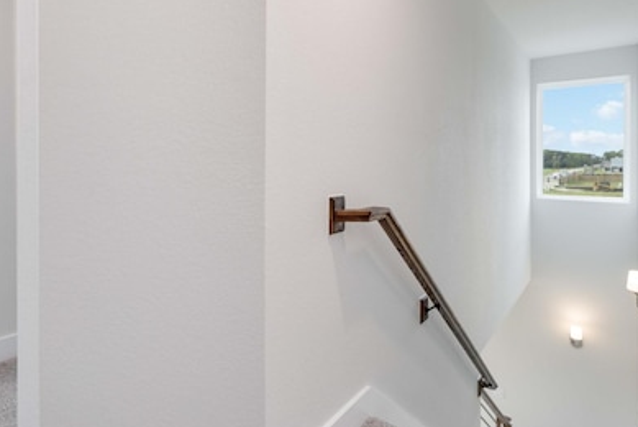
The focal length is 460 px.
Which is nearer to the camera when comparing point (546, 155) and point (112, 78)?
point (112, 78)

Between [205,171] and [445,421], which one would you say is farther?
[445,421]

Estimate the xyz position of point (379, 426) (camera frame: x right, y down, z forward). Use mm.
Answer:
(222, 835, 1960)

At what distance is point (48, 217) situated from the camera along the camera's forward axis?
45.8 inches

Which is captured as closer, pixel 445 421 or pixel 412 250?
pixel 412 250

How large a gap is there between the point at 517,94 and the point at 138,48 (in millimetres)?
4888

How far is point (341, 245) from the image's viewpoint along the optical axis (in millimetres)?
1769

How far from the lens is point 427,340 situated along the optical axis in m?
2.67

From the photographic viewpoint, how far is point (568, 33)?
193 inches

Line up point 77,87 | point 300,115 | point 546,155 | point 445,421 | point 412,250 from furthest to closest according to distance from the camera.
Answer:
point 546,155 → point 445,421 → point 412,250 → point 300,115 → point 77,87

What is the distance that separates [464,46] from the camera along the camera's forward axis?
3.25 metres

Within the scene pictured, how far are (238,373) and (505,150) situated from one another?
4010 mm

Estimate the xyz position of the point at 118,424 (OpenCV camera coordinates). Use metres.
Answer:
(-0.58, 0.60, 1.30)

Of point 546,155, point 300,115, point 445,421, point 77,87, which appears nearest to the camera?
point 77,87

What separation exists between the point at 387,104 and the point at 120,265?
139cm

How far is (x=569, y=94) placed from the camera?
19.8ft

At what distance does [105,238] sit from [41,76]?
479mm

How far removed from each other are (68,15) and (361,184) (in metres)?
1.22

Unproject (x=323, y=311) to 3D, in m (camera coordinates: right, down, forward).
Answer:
(0.00, 0.34, 1.66)

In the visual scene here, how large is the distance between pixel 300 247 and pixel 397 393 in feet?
3.85

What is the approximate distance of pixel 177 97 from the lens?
4.03ft

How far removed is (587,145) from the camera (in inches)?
238

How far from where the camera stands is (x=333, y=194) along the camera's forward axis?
5.56 ft
